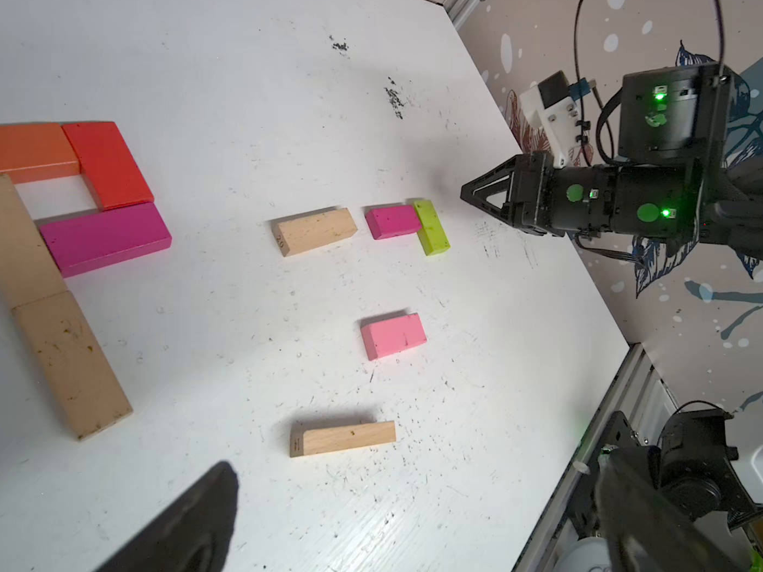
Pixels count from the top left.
fingertips to the orange block at [30, 154] along approach axis: 166 mm.
side offset from the gripper to the orange block at [30, 154]: Left: 233 mm.
the long magenta block at [390, 222] lateral displacement relative to the gripper: Left: 26 mm.
in-hand camera vertical offset from the gripper's centerline to the red block at [114, 178]: Up: 27 mm.
